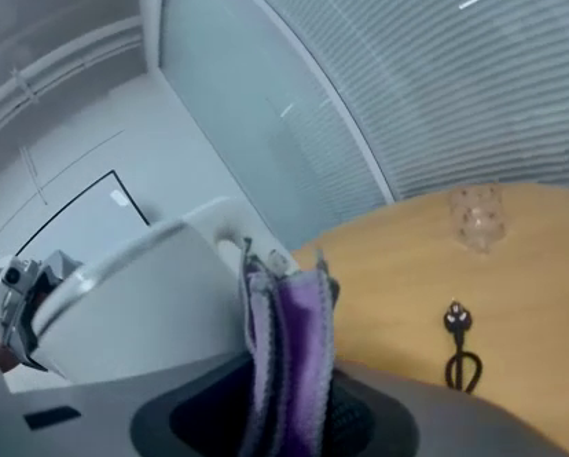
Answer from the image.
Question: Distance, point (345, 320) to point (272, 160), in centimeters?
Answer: I'd say 93.1 centimeters.

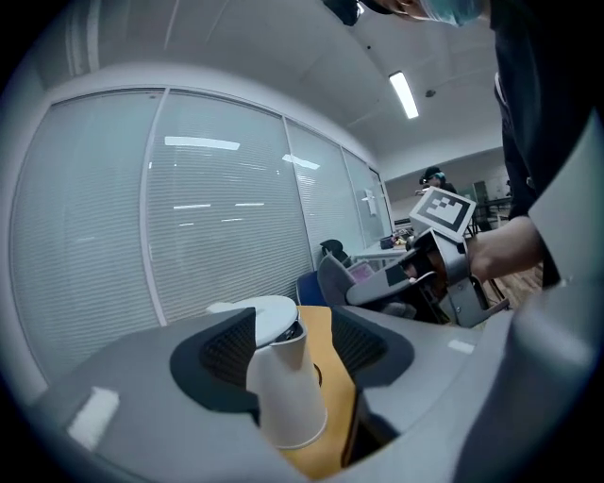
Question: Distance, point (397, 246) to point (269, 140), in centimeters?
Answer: I'd say 180.6 centimeters.

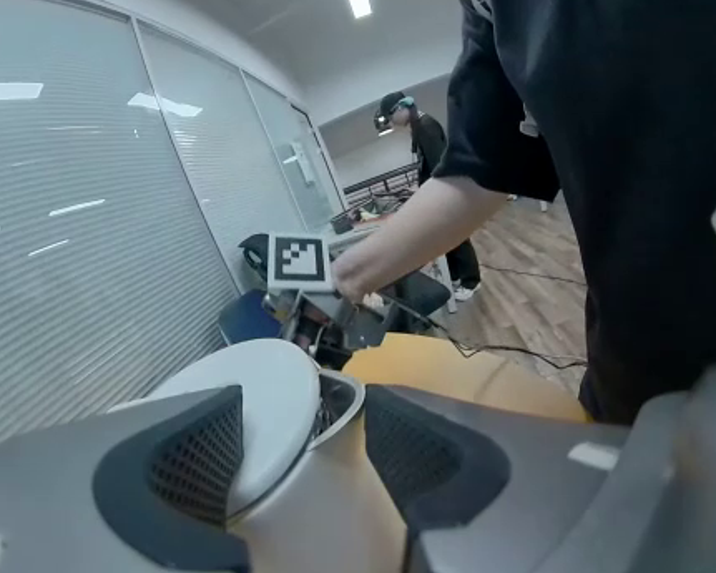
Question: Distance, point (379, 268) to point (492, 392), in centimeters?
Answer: I'd say 26.1 centimeters.

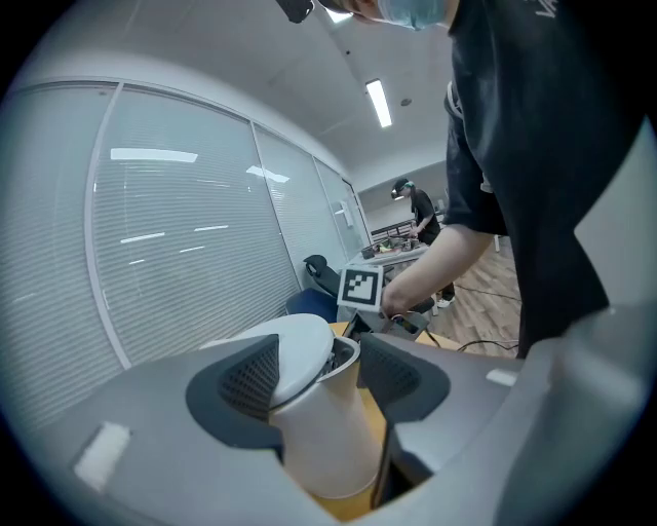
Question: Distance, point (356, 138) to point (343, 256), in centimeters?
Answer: I'd say 325.0 centimeters.

